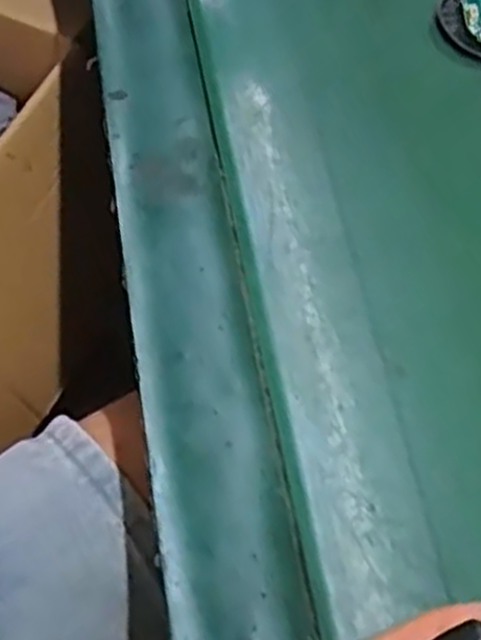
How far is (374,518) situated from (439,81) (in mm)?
238

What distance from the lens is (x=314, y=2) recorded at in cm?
45.7

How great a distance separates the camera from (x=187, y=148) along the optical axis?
404 millimetres

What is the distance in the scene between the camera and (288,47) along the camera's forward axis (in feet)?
1.449

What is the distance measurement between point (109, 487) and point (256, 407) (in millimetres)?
96

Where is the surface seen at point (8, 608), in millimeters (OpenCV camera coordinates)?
(-102, 126, 383)

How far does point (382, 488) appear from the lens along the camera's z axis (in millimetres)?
345

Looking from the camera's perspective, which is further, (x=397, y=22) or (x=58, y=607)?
(x=397, y=22)

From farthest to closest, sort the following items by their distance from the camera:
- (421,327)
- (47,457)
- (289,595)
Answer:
1. (47,457)
2. (421,327)
3. (289,595)

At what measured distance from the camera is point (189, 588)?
0.318 meters

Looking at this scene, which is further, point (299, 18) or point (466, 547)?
point (299, 18)

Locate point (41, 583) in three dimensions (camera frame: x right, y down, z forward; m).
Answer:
(-0.089, 0.117, 0.388)

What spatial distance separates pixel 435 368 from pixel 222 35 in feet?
0.693

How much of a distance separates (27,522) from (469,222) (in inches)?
9.99

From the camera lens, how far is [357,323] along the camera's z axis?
0.377 meters

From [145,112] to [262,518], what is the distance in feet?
0.672

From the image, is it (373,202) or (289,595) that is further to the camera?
(373,202)

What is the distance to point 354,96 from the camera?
432 millimetres

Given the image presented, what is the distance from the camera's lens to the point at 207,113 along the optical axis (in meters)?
0.414

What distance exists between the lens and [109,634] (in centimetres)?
39.1

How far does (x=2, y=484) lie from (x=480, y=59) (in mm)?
337

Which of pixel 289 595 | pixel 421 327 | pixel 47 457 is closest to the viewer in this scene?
pixel 289 595

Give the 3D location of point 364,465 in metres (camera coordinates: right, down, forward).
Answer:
(0.050, 0.058, 0.348)
